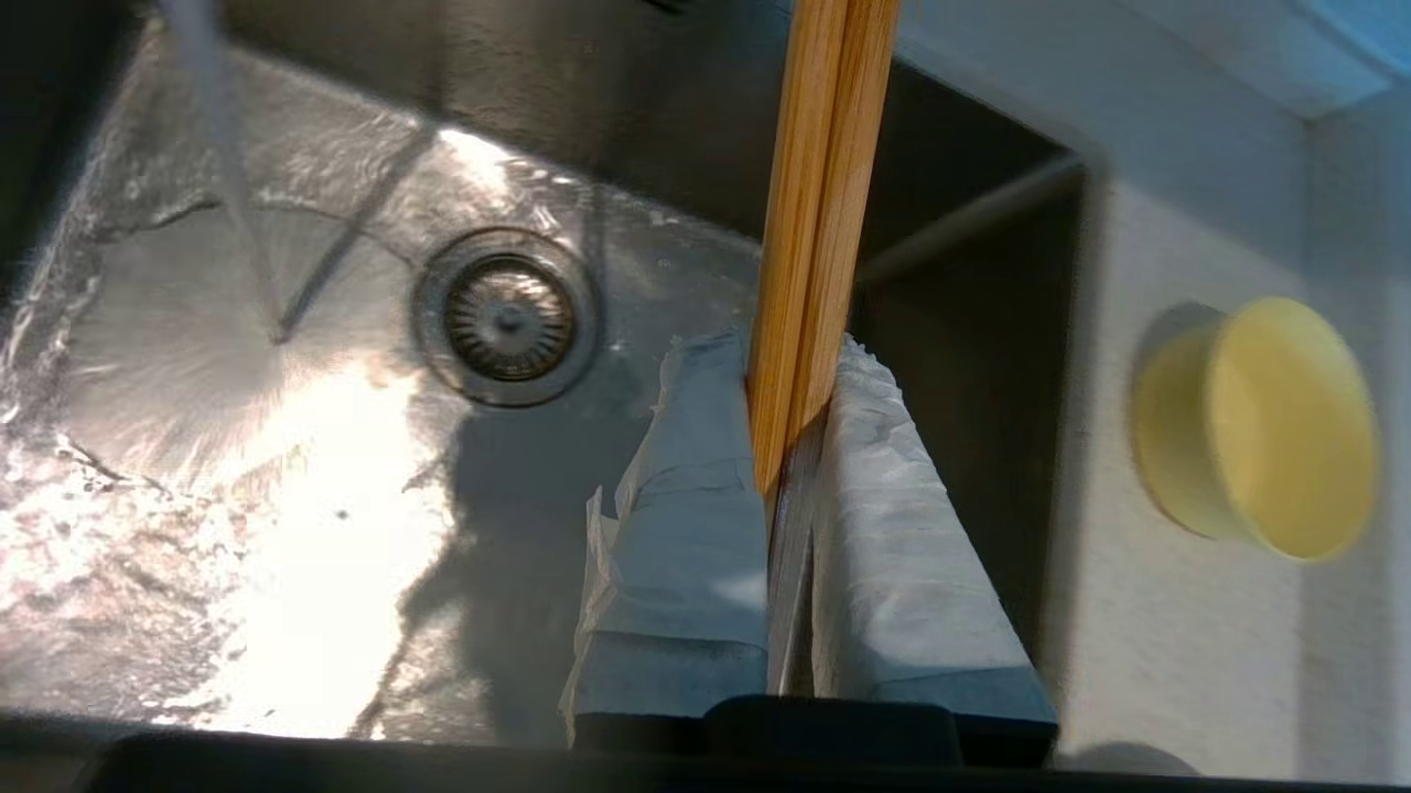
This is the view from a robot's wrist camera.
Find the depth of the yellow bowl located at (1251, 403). about 14.7 inches
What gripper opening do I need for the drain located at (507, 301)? about 4.5 inches
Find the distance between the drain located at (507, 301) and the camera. about 18.7 inches
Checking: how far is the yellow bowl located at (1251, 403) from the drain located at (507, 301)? about 17.4 inches
